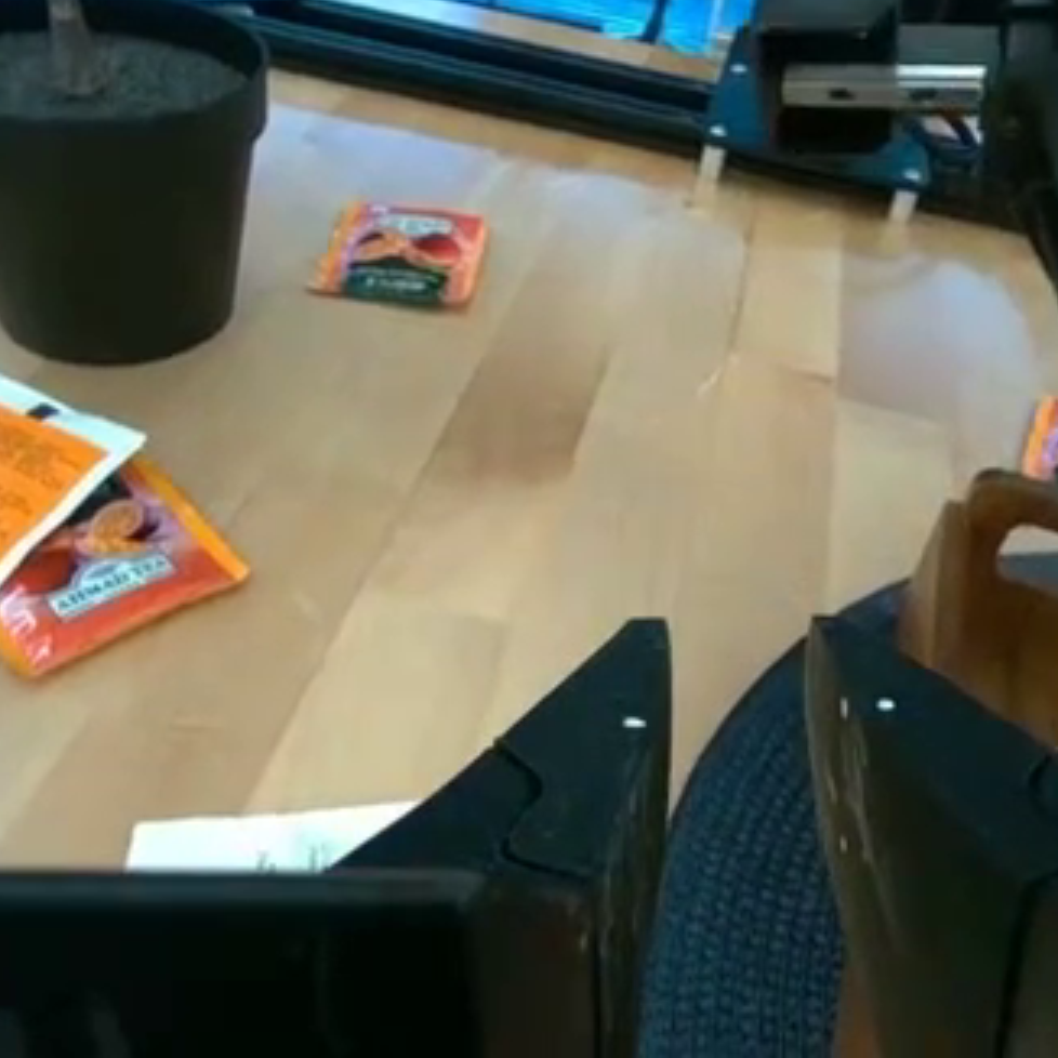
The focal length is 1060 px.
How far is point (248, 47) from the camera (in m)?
0.369
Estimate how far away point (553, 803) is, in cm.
6.6
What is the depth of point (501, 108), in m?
0.589
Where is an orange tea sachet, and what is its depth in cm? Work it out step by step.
Pixel: (131, 559)
Edge pixels: (13, 670), (196, 510)
Size in the image = sqrt((196 - 13)**2 + (670 - 510)**2) = 243 px
True size ~ 6.8 cm
Distance = focal length * true size / size in the image = 1060 * 6.8 / 243 = 29.7 cm
